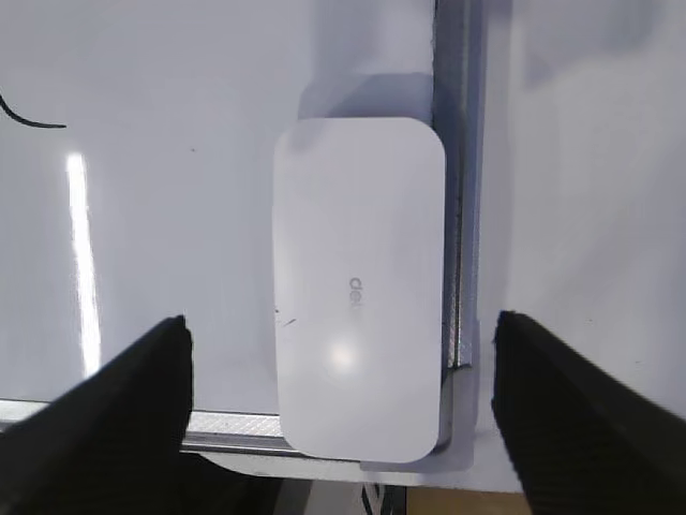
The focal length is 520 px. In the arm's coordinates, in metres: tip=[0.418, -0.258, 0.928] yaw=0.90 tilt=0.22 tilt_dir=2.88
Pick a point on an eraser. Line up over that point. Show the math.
Eraser: pixel (359, 291)
Spot straight below the gripper: (353, 271)
Offset right in the image ≈ 0.002 m
Offset up in the image ≈ -0.007 m
Image right, in the arm's axes = (cos(yaw), sin(yaw)) = (cos(0.90), sin(0.90)) = (0.622, 0.783)
Image up, in the arm's axes = (-sin(yaw), cos(yaw)) = (-0.783, 0.622)
Move = offset right × image right + offset up × image up = 0.002 × (0.622, 0.783) + (-0.007) × (-0.783, 0.622) = (0.007, -0.003) m
Goal = tip + move = (0.418, -0.258) + (0.007, -0.003) = (0.425, -0.261) m
Distance to move = √(0.007² + (-0.003)²) = 0.008 m
Lined up to begin with (within 0.02 m)? 0.008 < 0.02, so yes
